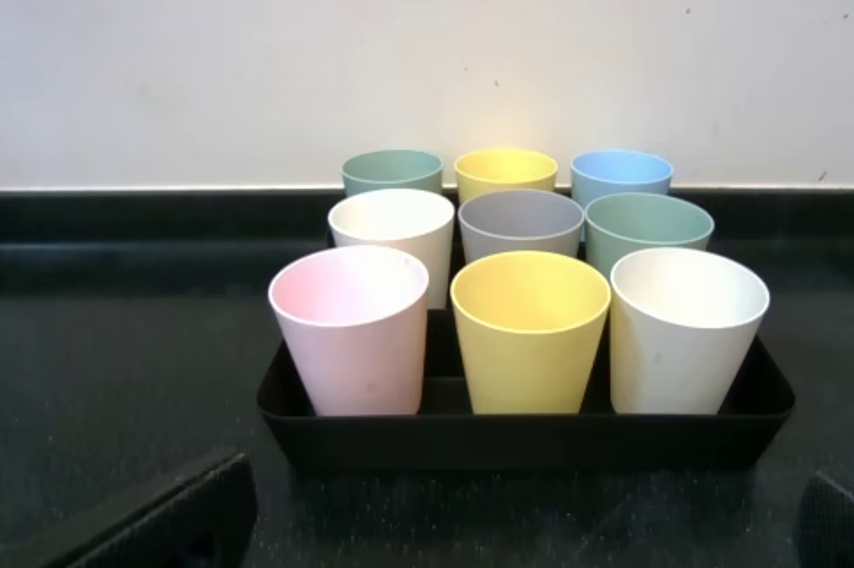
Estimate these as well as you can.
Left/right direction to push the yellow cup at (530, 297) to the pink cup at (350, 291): left.
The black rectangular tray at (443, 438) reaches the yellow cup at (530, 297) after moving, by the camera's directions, 4.3 cm to the right, 6.8 cm up and 2.7 cm forward.
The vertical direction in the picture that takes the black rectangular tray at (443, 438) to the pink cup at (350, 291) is up.
